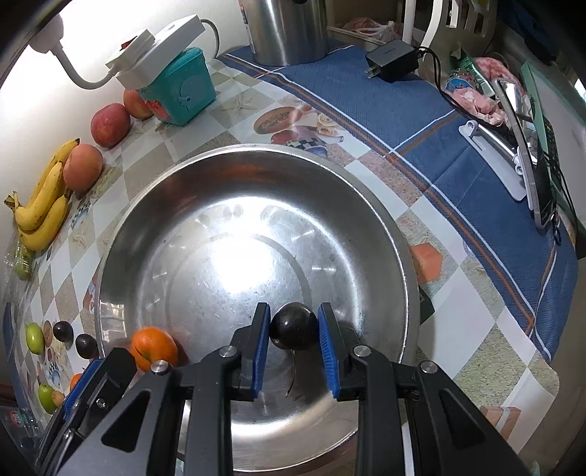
What's the camera's distance to the point at (227, 295)?
A) 0.330 m
B) 0.073 m
C) 0.156 m
C)
Let me know the depth of the point at (438, 207).
A) 0.156 m
B) 0.055 m
C) 0.093 m
D) 0.264 m
A)
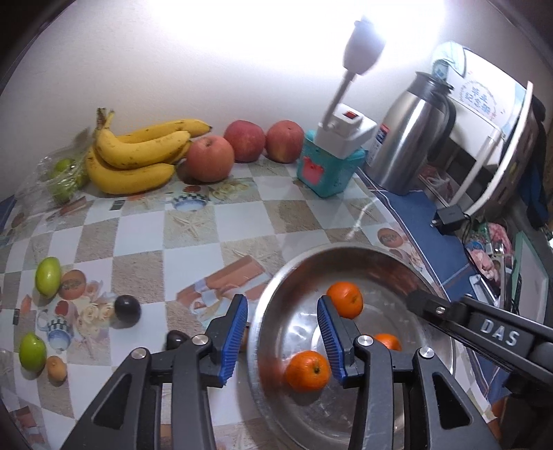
What's the camera's distance to the point at (324, 393)?
A) 0.270 m
B) 0.156 m
C) 0.090 m
B)
Let me know the depth of the point at (305, 221).
A) 0.283 m
B) 0.439 m
A)
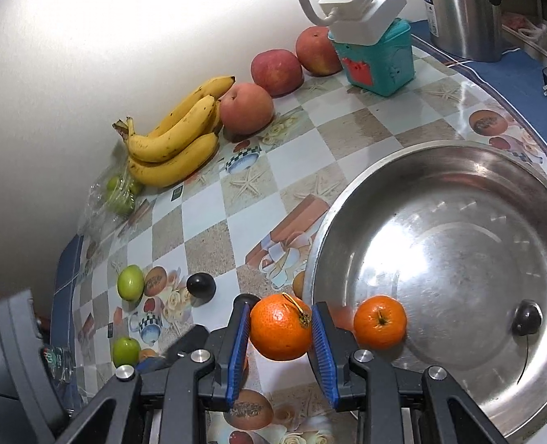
What's the camera's distance to the point at (433, 351)?
A) 0.135 m
B) 0.191 m
C) 0.272 m
A)
Let me know the depth of the point at (289, 406).
A) 0.303 m
B) 0.162 m
C) 0.565 m
D) 0.087 m
B)
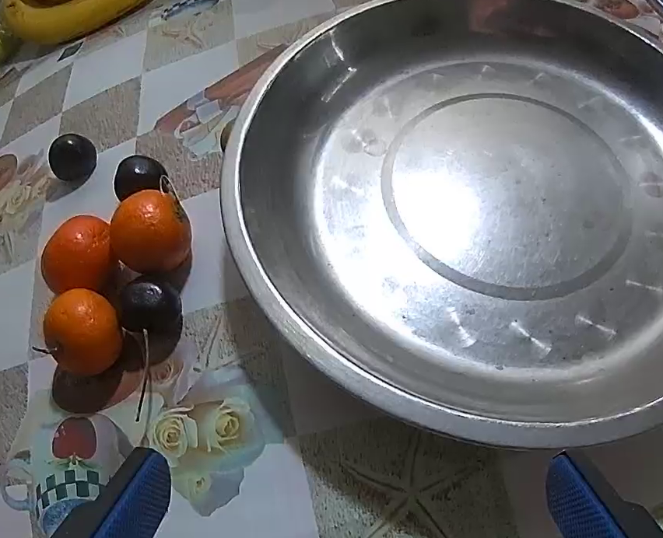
What's the camera's distance to the point at (148, 127)?
A) 0.261 m
B) 0.122 m
A)
Let me know the depth of the point at (571, 230).
A) 0.100 m
B) 0.183 m
B)
